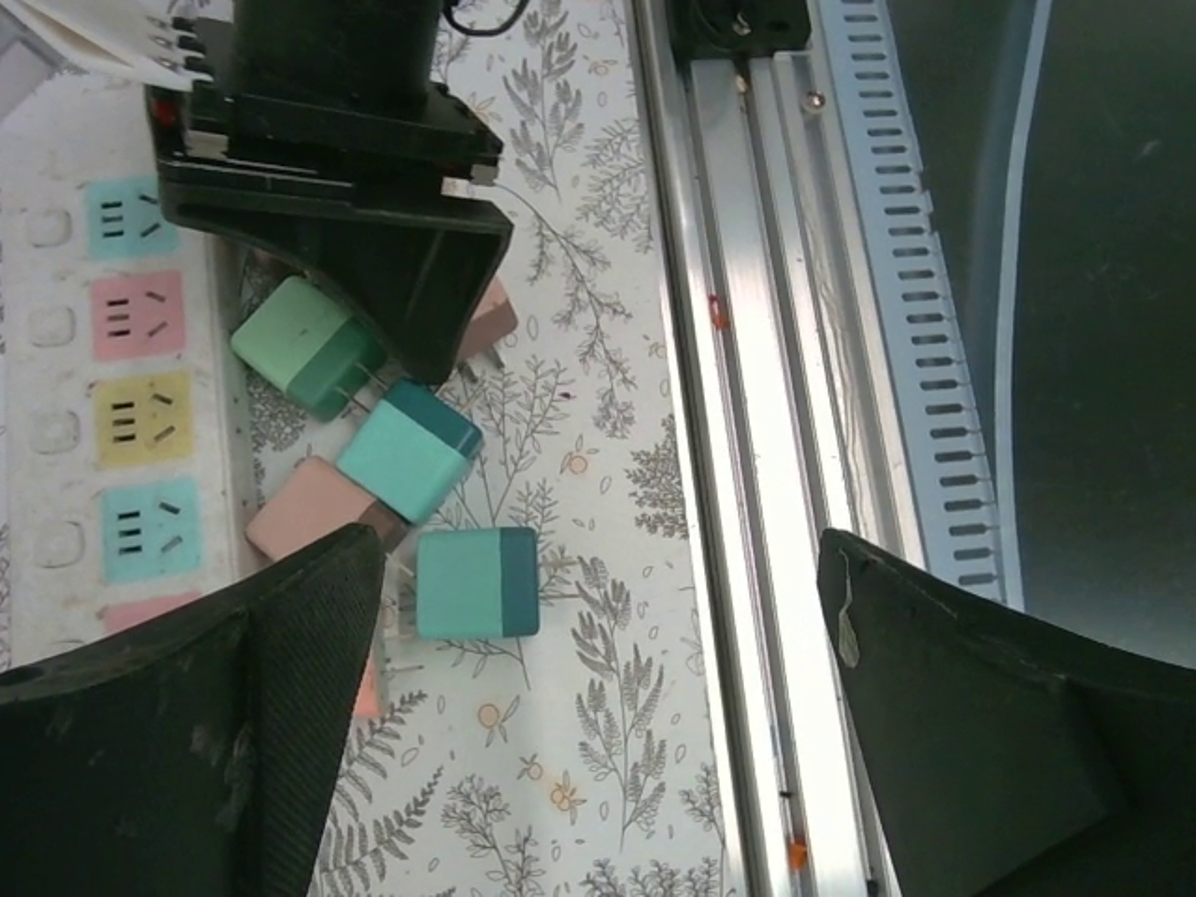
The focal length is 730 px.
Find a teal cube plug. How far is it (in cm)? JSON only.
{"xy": [475, 574], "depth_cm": 27.3}
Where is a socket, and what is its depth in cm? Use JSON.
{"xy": [142, 412], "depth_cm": 27.2}
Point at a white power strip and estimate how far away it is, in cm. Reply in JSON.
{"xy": [131, 456], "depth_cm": 26.8}
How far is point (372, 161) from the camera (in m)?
0.208
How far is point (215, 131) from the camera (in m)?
0.181
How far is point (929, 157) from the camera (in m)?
0.361
